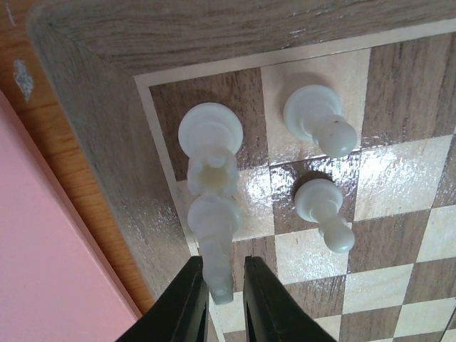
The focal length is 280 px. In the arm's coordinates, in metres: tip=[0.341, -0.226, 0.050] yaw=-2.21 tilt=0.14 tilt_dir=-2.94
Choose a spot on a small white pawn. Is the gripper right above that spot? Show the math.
Small white pawn: pixel (318, 199)
Spot straight below the gripper: (224, 246)
Offset right in the picture ≈ 0.030 m
Offset up in the picture ≈ 0.025 m
Picture right, in the arm's axes = (cos(yaw), sin(yaw)) = (cos(-2.21), sin(-2.21)) = (-0.597, -0.803)
Picture up, in the arm's axes = (-sin(yaw), cos(yaw)) = (0.803, -0.597)
Move = offset right × picture right + offset up × picture up = 0.030 × (-0.597, -0.803) + 0.025 × (0.803, -0.597) = (0.002, -0.039) m
New position = tip + move = (0.341, -0.226) + (0.002, -0.039) = (0.343, -0.265) m
Length of the move = √(0.002² + (-0.039)²) = 0.039 m
Lined up (within 0.02 m)? 0.039 ≥ 0.02, so no
